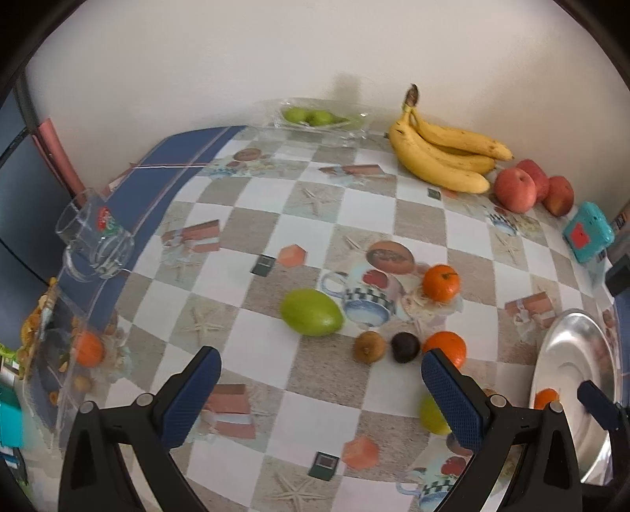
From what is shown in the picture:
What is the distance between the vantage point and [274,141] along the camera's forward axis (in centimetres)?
38.0

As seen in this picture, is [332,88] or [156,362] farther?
[332,88]

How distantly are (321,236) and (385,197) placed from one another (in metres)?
0.104

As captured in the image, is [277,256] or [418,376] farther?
[277,256]

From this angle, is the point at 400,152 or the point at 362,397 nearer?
the point at 362,397

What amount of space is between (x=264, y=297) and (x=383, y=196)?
0.633 feet

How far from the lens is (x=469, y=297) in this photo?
0.220m

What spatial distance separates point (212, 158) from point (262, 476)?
466 mm

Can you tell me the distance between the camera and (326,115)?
0.357m

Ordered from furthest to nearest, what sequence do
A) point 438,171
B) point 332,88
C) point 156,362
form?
point 332,88
point 438,171
point 156,362

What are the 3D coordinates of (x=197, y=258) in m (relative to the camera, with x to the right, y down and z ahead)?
(-0.144, -0.023, 0.260)

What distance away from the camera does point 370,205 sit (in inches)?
11.20

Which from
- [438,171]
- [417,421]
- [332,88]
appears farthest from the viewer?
[332,88]

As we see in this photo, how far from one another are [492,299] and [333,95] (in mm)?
417

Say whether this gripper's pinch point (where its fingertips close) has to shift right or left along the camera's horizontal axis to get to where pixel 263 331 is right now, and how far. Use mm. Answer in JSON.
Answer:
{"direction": "left", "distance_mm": 51}

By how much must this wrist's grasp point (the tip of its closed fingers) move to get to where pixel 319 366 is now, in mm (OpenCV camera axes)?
(1, 42, 68)

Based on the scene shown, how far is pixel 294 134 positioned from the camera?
0.393 metres

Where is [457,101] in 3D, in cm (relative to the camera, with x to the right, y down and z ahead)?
(24.0, -30.6, 28.4)

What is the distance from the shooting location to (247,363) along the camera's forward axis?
7.90 inches

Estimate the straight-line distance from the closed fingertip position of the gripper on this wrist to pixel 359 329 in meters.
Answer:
0.092

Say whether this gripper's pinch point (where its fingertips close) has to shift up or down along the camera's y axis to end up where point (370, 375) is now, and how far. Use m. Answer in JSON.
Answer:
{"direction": "down", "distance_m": 0.049}

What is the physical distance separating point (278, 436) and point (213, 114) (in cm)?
60.4

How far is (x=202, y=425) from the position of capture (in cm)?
17.0

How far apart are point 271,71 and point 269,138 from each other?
0.148 meters

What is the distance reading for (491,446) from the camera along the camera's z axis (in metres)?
0.042

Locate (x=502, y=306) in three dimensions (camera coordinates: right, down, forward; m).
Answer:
(0.204, 0.032, 0.212)

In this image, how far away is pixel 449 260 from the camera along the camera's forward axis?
0.243 metres
